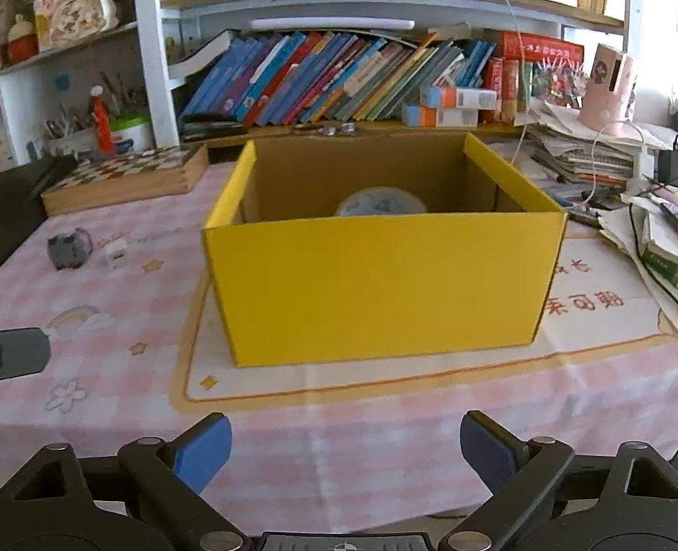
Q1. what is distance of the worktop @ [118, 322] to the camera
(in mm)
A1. 358

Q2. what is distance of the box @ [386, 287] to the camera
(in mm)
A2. 271

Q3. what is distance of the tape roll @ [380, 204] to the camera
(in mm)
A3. 422

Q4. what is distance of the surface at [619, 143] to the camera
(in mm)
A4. 572

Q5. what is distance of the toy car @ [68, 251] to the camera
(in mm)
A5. 440

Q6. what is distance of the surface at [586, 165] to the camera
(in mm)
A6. 593

